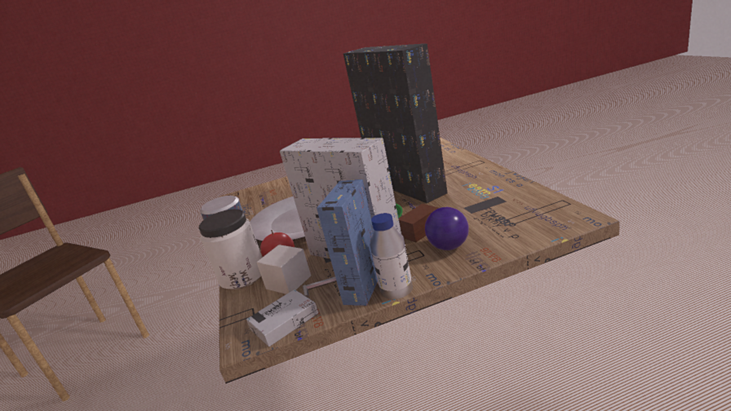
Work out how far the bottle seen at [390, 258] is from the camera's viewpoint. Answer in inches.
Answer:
24.5
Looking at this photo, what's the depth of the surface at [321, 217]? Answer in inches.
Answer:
23.7
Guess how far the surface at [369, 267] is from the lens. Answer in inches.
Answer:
26.4
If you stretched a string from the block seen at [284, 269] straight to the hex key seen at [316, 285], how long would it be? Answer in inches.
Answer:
2.3
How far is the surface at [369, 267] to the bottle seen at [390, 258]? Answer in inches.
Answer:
2.3
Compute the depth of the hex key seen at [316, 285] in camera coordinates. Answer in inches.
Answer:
28.3
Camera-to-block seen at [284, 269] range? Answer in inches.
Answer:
27.5
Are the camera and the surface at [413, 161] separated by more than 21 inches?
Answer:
Yes
